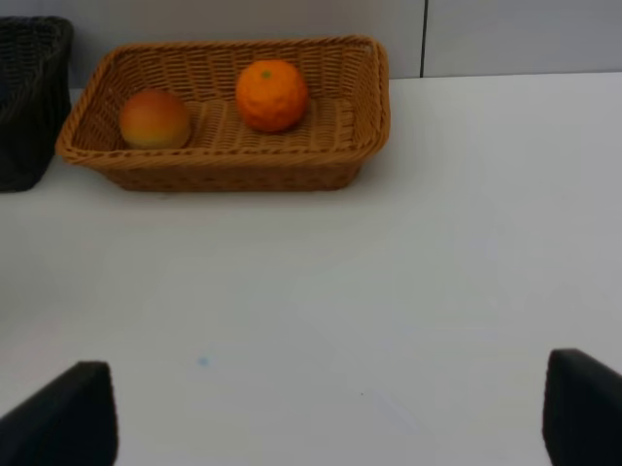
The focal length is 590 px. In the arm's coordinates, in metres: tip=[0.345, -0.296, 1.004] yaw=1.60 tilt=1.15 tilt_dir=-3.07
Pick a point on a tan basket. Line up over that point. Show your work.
Tan basket: at (321, 154)
Where the gripper would land: below the image
Error right in the image ~ -0.003 m
Error up in the image ~ 0.321 m
Image right, in the arm's axes = (cos(yaw), sin(yaw)) = (cos(1.60), sin(1.60)) = (-0.029, 1.000)
Image up, in the arm's axes = (-sin(yaw), cos(yaw)) = (-1.000, -0.029)
Move = error right * image right + error up * image up = -0.003 * (-0.029, 1.000) + 0.321 * (-1.000, -0.029) = (-0.321, -0.012) m
Target = tip + move = (0.345, -0.296) + (-0.321, -0.012) = (0.024, -0.308) m
Distance to move = sqrt((-0.321)**2 + (-0.012)**2) = 0.321 m
Lined up before the move (within 0.02 m)? 0.321 >= 0.02, so no
